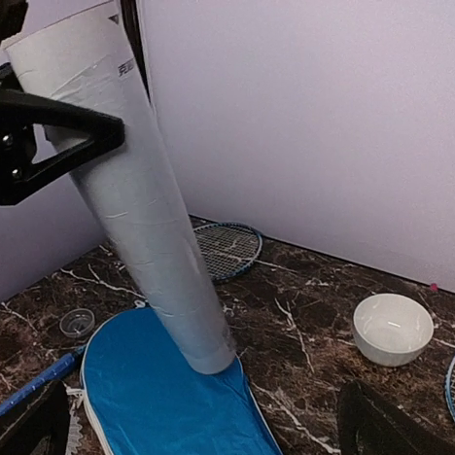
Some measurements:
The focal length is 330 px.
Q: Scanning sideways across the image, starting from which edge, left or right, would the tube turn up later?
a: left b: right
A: b
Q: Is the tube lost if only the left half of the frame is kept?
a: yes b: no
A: b
